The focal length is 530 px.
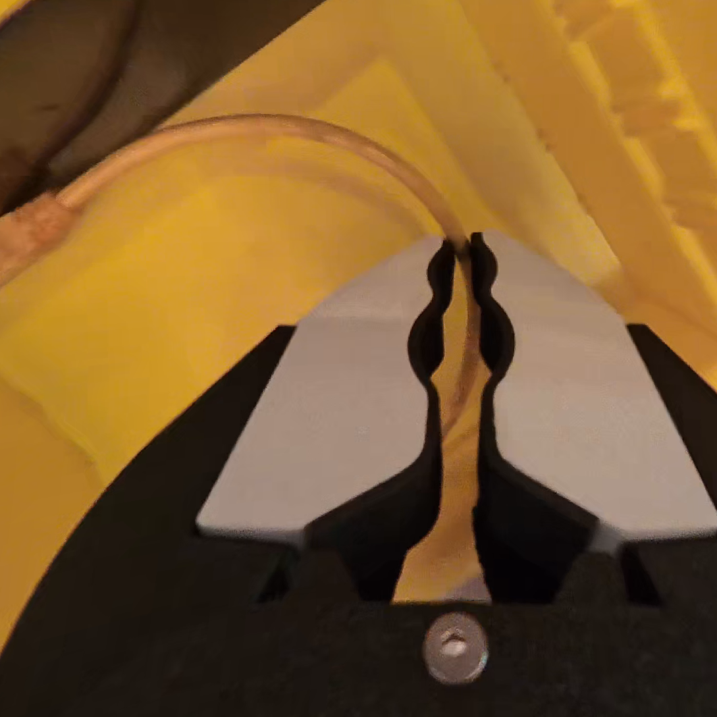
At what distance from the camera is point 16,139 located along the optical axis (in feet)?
0.394

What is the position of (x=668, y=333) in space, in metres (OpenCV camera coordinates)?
(0.091, -0.008, 0.140)

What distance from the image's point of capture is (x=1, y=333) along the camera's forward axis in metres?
0.190

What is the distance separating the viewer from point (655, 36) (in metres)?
0.067

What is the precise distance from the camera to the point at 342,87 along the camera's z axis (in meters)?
0.151

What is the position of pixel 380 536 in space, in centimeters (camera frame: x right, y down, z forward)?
(0.4, 2.2, 7.5)

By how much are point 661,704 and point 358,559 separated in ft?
0.128

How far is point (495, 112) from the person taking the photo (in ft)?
0.486

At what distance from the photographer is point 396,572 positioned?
6.46 inches

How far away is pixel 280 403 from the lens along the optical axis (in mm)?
85

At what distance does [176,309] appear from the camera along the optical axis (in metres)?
0.181

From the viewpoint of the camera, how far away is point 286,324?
17.9cm

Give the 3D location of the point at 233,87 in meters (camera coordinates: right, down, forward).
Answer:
(-0.036, -0.081, 0.156)
